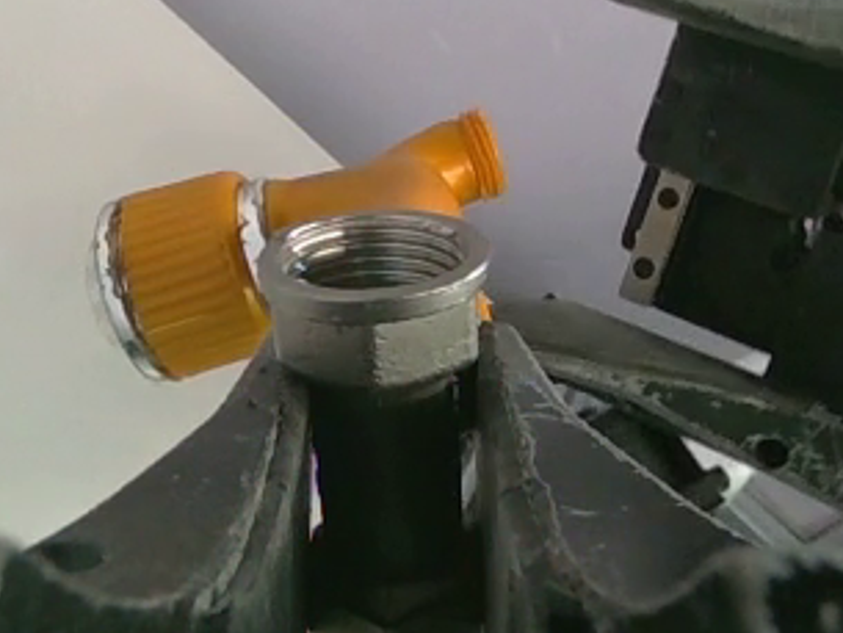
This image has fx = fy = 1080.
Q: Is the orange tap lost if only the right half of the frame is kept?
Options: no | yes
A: yes
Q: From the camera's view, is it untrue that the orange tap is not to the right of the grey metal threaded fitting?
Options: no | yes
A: no
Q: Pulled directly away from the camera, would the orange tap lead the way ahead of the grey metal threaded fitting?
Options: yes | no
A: yes
